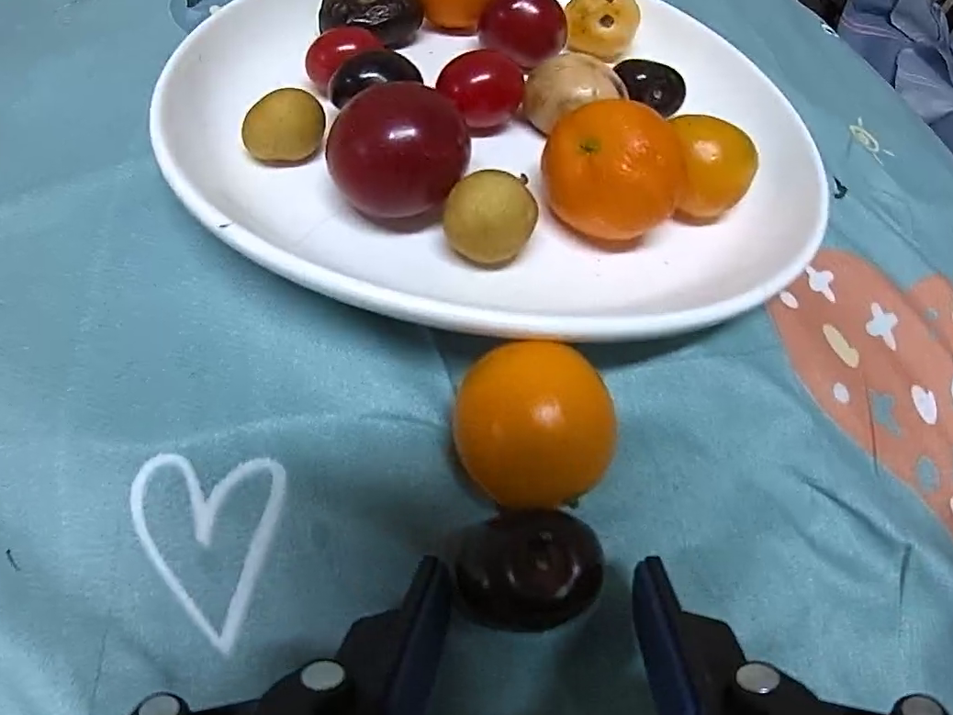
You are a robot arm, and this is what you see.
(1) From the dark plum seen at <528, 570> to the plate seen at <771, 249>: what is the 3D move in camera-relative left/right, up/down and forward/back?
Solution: 79 mm right, 87 mm up and 59 mm forward
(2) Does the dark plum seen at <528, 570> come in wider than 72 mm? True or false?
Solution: false
